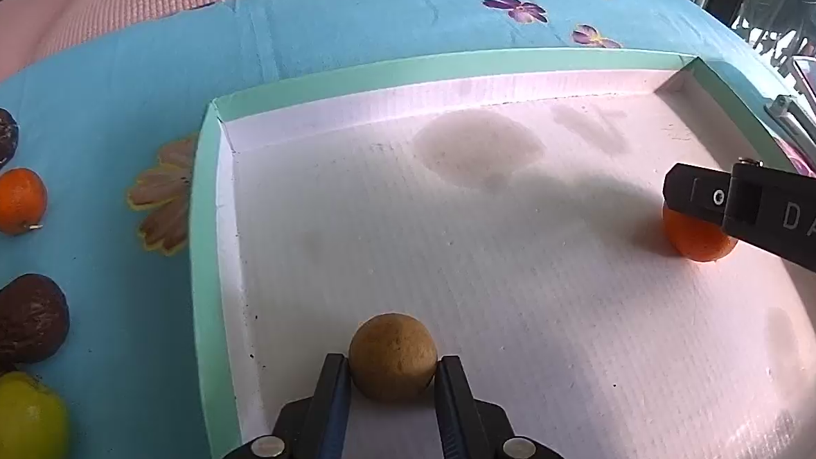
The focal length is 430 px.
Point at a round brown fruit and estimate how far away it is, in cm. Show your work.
Location: (393, 356)
Opposite edges: (348, 357), (437, 357)
Apparent size = 437 - 348 = 89 px
True size ≈ 2.5 cm
Depth = focal length · true size / apparent size = 430 · 2.5 / 89 = 12.1 cm
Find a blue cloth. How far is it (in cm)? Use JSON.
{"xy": [97, 111], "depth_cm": 20.7}
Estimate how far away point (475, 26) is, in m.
0.249
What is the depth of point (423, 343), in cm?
11.7
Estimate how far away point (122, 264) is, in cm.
15.4
